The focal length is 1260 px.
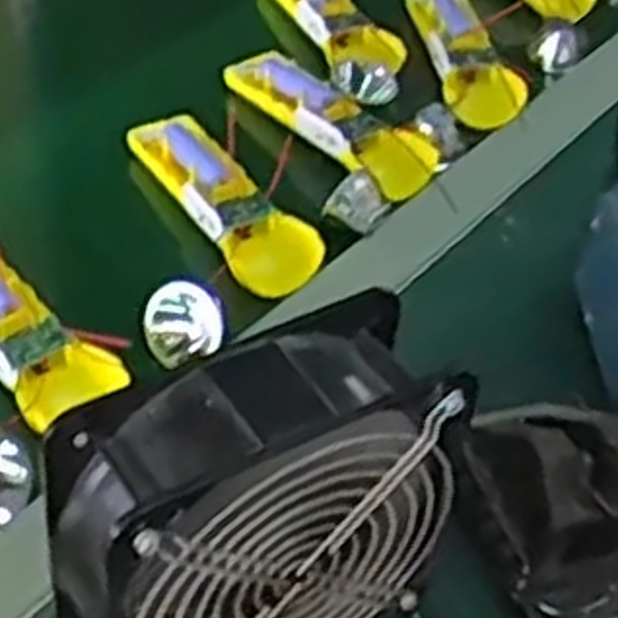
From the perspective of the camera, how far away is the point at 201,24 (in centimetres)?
96.8

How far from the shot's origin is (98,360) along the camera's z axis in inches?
23.46

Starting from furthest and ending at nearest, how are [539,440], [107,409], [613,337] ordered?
[613,337]
[539,440]
[107,409]

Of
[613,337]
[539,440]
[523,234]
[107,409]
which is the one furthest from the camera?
[523,234]

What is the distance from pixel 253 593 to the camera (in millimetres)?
448

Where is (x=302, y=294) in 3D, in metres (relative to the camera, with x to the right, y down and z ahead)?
(-0.004, -0.008, 0.669)

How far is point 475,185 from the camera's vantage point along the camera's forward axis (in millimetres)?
679

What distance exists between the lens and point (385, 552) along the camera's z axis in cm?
48.4

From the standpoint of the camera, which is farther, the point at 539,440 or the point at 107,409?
the point at 539,440

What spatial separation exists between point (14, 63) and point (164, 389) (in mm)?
577

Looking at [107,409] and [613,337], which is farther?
[613,337]

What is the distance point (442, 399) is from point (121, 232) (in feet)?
1.908

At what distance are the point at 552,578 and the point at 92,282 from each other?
1.840ft

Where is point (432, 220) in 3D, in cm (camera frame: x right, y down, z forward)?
(6.5, -4.7, 67.0)

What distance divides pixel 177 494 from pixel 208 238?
0.305m

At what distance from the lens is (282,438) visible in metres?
0.415

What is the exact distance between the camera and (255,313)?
0.671 metres

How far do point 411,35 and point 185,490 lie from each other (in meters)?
0.485

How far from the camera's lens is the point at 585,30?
80.1 cm

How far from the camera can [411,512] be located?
472 millimetres

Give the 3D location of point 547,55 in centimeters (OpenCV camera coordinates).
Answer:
(14.8, -15.8, 79.1)

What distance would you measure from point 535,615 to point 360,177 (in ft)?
0.829
